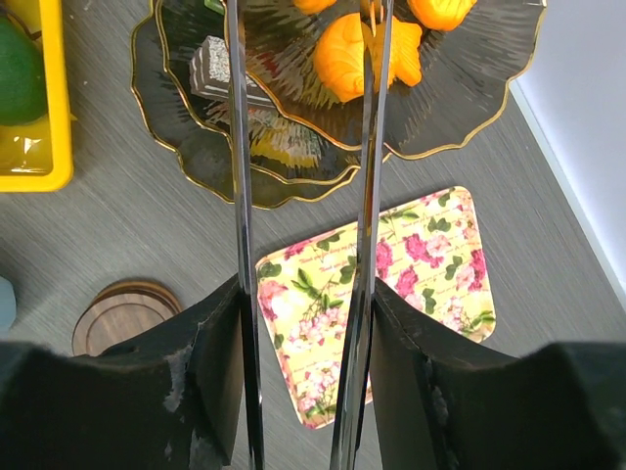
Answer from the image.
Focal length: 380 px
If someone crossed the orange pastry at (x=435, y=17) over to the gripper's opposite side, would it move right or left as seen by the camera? left
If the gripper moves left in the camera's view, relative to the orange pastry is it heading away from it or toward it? away from it
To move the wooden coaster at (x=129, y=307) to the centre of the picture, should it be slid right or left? right
